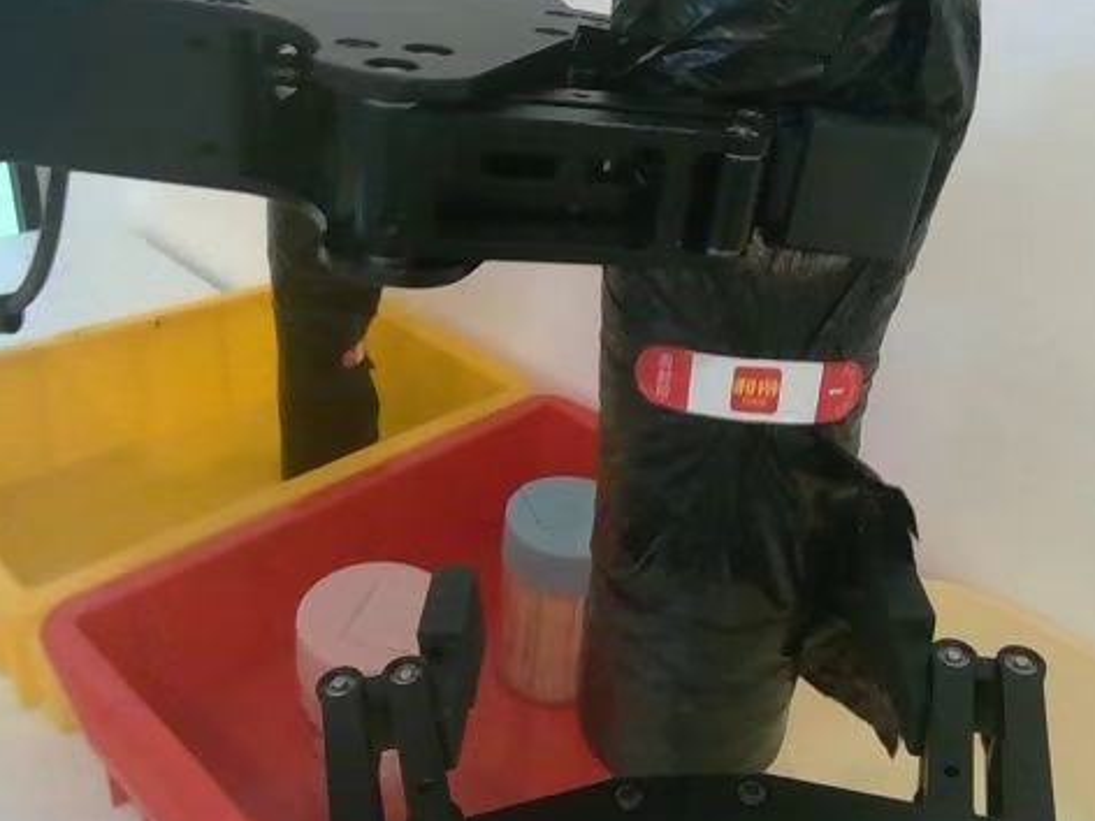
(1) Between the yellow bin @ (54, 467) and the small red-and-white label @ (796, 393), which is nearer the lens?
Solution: the small red-and-white label
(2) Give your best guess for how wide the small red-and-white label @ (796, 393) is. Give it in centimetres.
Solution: 1.0 centimetres
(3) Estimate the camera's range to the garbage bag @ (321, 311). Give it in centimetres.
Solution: 41.7 centimetres
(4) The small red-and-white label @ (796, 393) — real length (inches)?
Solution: 1.5 inches
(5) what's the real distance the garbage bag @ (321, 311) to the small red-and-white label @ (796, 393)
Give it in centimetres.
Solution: 31.8 centimetres
